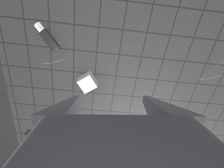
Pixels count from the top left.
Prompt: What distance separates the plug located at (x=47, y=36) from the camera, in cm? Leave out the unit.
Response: 21.2

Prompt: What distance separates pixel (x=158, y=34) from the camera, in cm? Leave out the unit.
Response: 24.1

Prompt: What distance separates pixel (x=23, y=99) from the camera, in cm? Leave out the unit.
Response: 26.7

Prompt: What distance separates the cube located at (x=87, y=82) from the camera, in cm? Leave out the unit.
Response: 23.2

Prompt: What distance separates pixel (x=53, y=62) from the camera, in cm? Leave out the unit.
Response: 24.2

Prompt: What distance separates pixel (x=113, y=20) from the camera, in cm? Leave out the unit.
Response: 22.4

